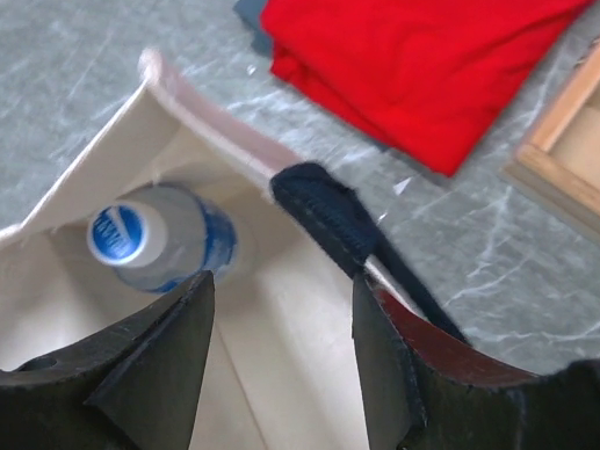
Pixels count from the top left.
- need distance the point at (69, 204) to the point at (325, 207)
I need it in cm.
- 11.5 centimeters
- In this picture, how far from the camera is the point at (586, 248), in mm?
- 388 millimeters
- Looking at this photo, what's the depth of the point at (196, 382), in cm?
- 12.4 centimeters
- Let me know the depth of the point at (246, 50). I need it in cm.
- 43.1 centimeters
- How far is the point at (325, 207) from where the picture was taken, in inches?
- 6.0 inches
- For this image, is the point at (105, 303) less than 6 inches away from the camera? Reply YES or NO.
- NO
